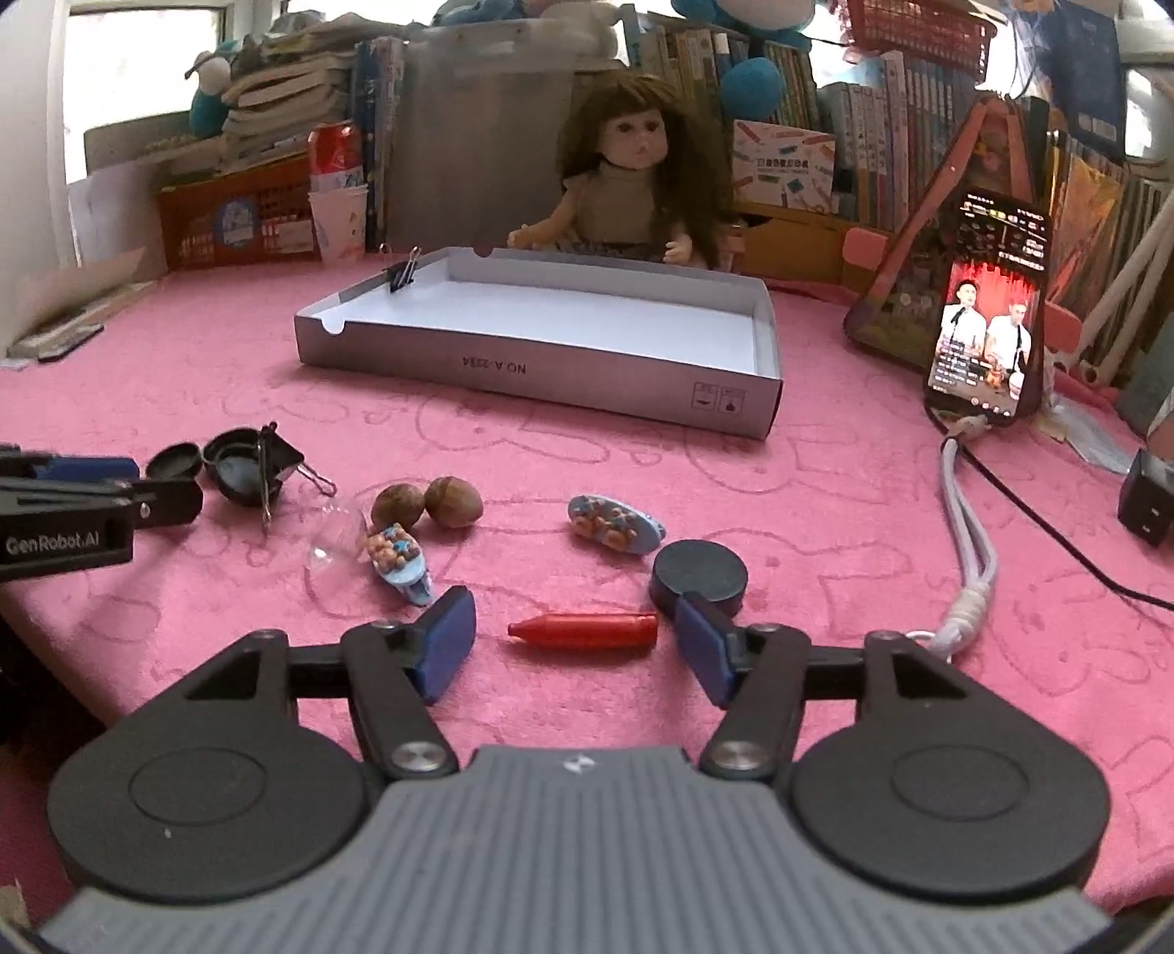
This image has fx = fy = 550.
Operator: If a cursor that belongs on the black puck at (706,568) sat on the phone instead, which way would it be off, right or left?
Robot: right
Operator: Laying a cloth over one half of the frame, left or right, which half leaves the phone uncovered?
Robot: left
